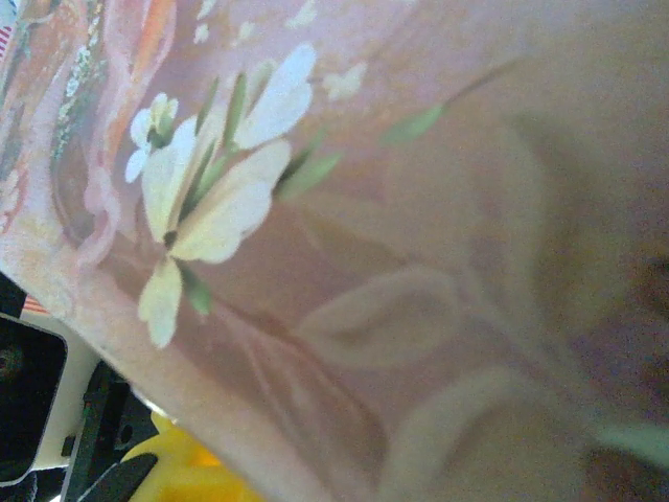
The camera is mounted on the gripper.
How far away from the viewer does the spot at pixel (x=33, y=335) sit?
around 4.7 in
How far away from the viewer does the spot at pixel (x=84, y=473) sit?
around 5.3 in
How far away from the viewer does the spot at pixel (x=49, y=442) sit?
around 5.1 in
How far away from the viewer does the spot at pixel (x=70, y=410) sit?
around 5.5 in
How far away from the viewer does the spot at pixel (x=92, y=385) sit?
around 5.9 in
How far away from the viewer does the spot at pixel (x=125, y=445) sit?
around 5.5 in
